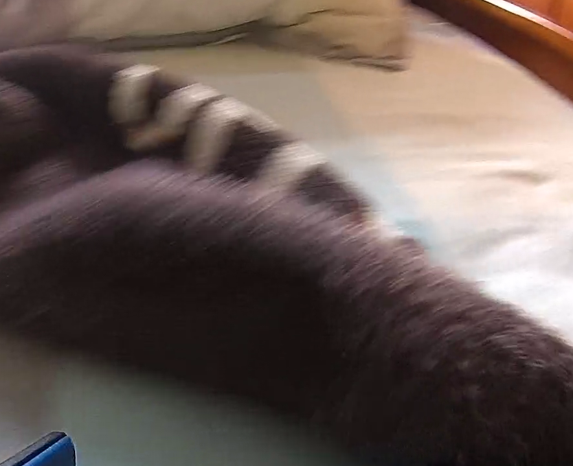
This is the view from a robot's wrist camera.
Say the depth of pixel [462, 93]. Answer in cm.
~43.7 cm
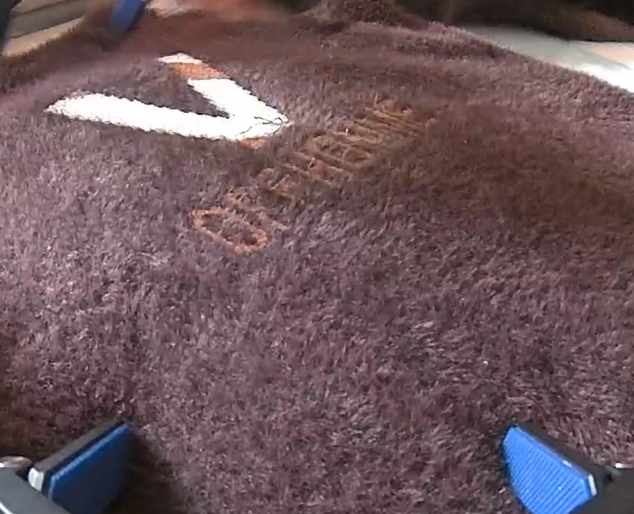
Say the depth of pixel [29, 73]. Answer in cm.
~31.7 cm
